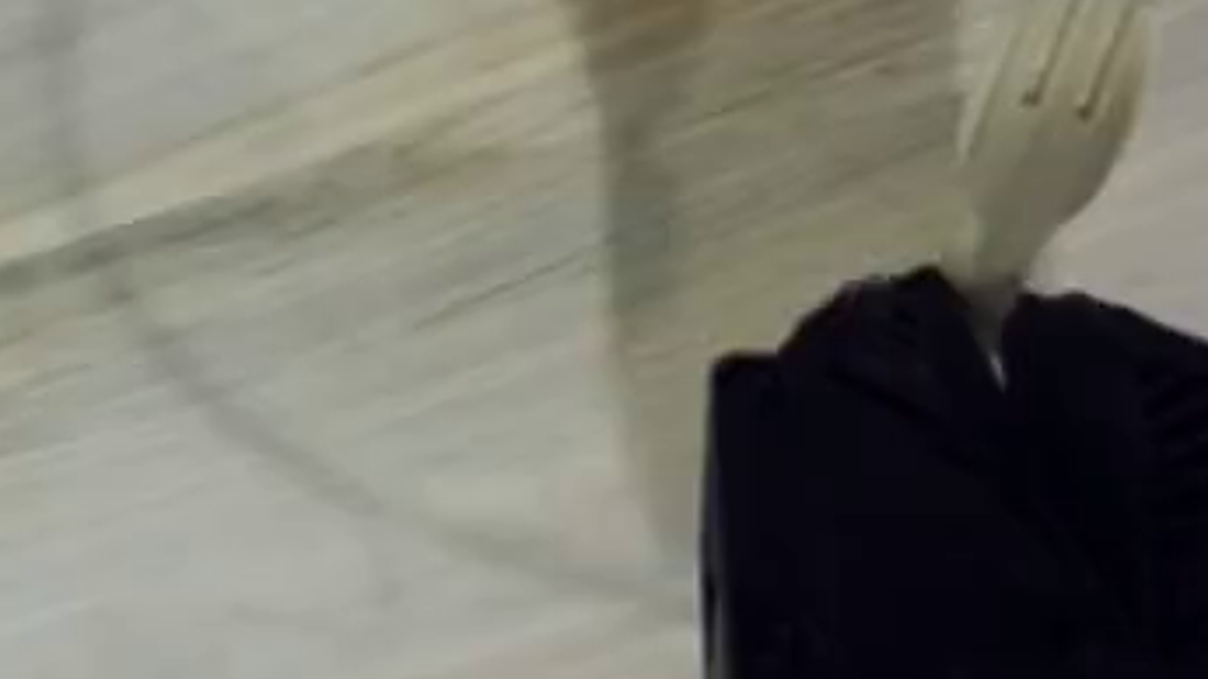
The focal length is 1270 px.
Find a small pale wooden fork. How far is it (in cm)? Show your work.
Location: (1062, 92)
Edges: (969, 113), (1101, 186)
Size in pixels = √((1101 − 969)² + (186 − 113)²) = 151 px
Physical size ≈ 2.4 cm
Depth = focal length × physical size / size in pixels = 1270 × 2.4 / 151 = 20.2 cm
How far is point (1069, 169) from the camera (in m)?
0.199
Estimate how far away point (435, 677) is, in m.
0.335
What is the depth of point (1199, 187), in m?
0.312
